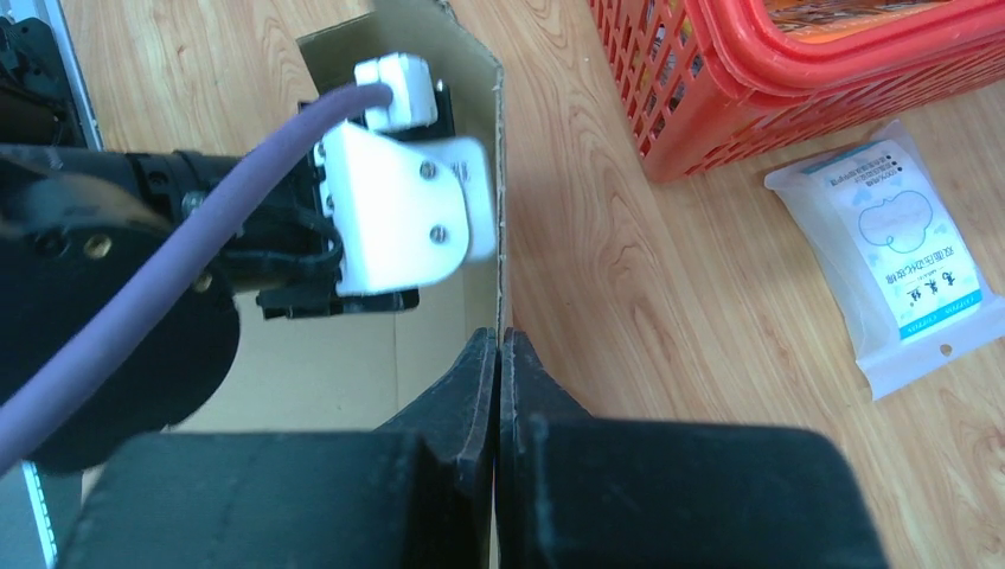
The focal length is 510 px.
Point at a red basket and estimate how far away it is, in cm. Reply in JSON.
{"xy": [819, 83], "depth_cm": 14.5}
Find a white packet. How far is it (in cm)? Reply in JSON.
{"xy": [902, 254], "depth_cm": 32.6}
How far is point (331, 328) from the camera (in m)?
0.389
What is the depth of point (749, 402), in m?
0.364
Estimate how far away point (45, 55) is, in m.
0.423
